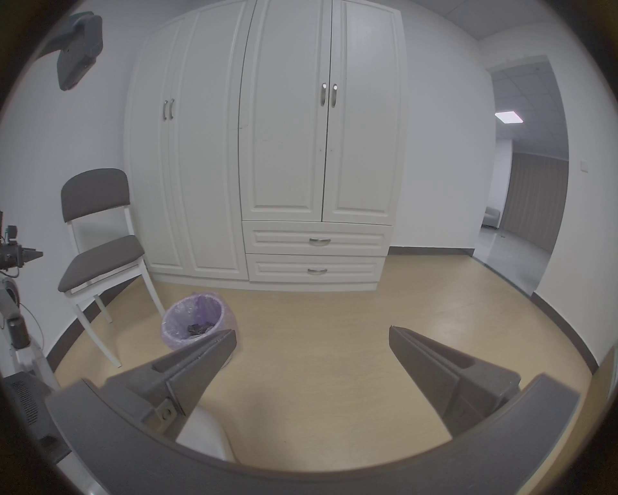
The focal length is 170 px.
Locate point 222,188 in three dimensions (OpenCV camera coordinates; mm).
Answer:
(-417, -290, 730)

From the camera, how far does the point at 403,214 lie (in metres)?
1.40

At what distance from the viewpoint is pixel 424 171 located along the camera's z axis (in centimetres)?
123.4

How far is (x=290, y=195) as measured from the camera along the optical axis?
30.17 inches

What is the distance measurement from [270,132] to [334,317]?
0.94 meters

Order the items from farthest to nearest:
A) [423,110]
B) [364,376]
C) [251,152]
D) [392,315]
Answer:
[423,110] > [392,315] > [251,152] > [364,376]

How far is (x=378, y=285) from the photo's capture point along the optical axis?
1.10 metres

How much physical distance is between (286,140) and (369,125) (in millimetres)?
387

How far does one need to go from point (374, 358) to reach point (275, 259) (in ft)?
2.23

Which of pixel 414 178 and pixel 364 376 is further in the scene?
pixel 414 178

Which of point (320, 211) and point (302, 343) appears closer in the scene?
point (302, 343)

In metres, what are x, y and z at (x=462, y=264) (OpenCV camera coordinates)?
(1.648, 0.180, 1.400)

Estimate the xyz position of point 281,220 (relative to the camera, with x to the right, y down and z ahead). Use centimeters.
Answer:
(-13.3, -13.5, 81.2)

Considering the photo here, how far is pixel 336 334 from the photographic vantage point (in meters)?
0.73

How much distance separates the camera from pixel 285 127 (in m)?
0.64

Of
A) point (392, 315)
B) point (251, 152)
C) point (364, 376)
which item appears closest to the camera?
point (364, 376)

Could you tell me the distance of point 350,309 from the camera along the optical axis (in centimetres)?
88.5

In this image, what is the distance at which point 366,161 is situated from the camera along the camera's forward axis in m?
0.71

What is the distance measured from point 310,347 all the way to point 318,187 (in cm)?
71.9

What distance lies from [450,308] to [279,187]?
4.138ft

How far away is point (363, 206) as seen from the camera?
0.80m

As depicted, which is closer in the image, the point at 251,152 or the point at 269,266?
the point at 251,152

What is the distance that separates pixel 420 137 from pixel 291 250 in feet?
4.73
